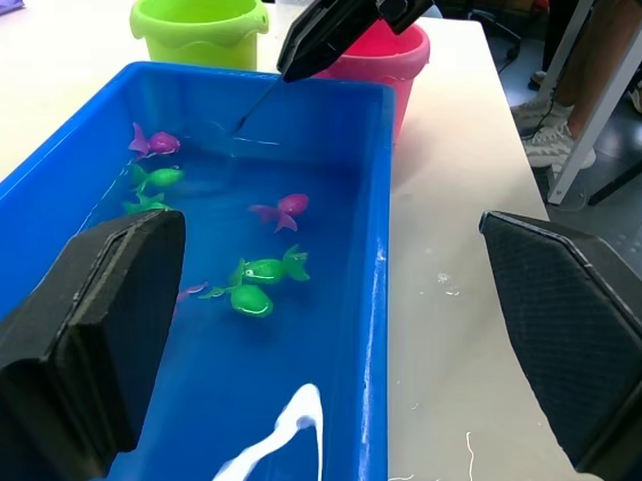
The camera sees the point at (497,156) at a depth of 40.1 centimetres.
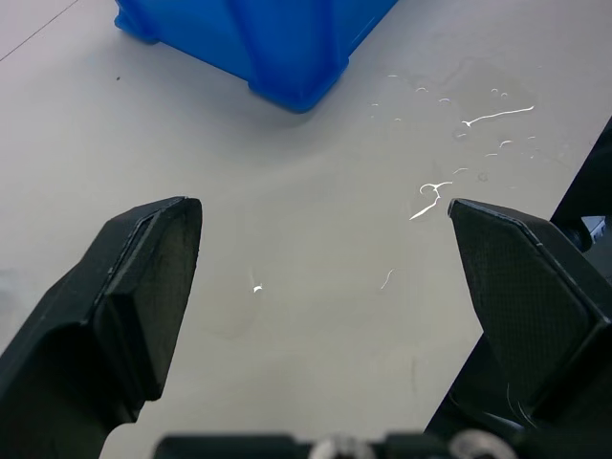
The camera sees the point at (162,391) at a depth of 6.9 centimetres.
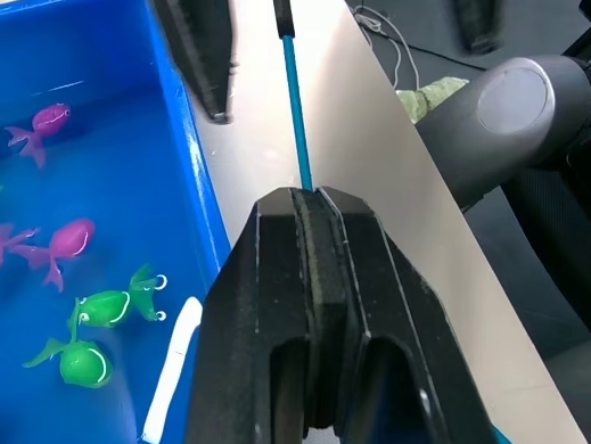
The camera sees the point at (310,414) at a depth of 6.4 centimetres.
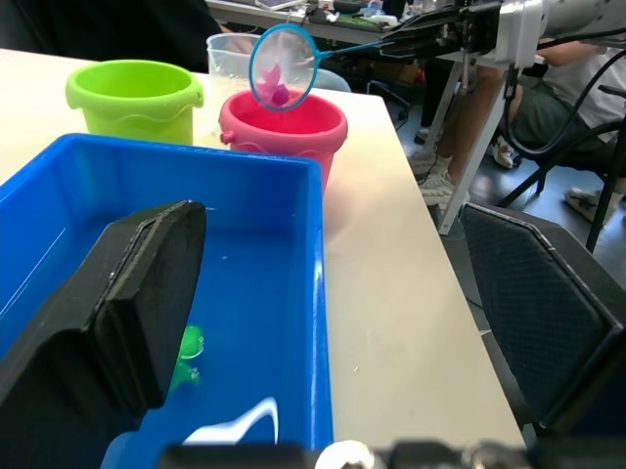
The camera sees the point at (175,345) at a depth of 7.5 centimetres.
